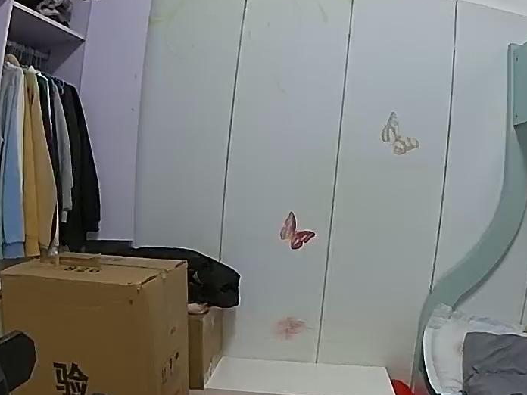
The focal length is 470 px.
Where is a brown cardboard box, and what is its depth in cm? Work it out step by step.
Location: (203, 325)
Opposite edges: (206, 312), (206, 381)
Size in the image = 381 - 312 = 69 px
Actual size ~ 22.8 cm
Depth = focal length * actual size / size in the image = 470 * 22.8 / 69 = 155.3 cm
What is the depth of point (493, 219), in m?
1.631
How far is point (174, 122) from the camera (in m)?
1.636
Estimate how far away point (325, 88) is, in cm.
159.9
